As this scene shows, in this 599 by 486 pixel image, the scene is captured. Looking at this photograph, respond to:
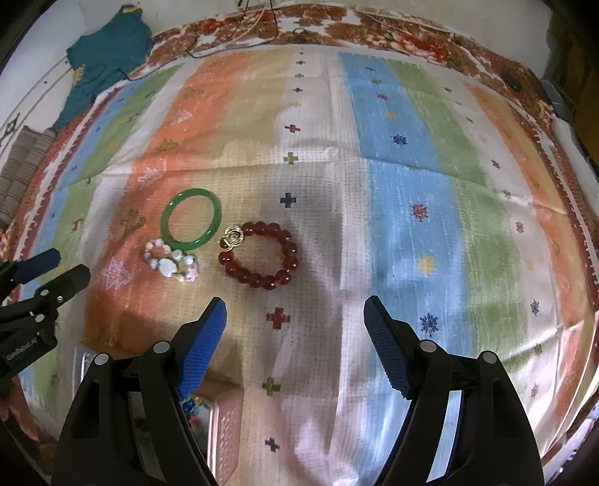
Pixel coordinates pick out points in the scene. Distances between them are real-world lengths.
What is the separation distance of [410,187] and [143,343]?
32.6 cm

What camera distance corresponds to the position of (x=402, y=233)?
212 millimetres

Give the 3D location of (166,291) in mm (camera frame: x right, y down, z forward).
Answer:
(-130, 46, 196)

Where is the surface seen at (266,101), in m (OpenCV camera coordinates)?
(-0.049, -0.216, 0.299)

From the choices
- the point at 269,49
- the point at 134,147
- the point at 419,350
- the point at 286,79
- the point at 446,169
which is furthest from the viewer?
the point at 269,49

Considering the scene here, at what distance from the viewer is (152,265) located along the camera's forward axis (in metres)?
0.20

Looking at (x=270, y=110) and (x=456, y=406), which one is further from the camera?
(x=270, y=110)

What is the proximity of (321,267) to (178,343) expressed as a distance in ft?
0.47

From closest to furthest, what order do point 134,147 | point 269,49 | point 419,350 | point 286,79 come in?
point 419,350, point 134,147, point 286,79, point 269,49

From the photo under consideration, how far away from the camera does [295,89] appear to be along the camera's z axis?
1.020 ft

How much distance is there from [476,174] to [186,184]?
0.39m

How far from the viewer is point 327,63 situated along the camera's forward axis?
1.168ft

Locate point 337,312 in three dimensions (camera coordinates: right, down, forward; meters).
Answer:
(0.032, 0.056, 0.183)

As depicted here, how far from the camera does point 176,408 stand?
0.153ft

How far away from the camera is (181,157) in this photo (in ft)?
0.85

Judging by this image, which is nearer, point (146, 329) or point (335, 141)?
point (146, 329)

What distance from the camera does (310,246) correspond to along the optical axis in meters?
0.21

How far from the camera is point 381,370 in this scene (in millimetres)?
162

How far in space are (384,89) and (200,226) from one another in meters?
0.37

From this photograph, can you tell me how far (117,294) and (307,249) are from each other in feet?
0.70

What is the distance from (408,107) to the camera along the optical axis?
299mm

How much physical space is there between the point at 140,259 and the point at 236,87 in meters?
0.32

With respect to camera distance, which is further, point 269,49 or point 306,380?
point 269,49
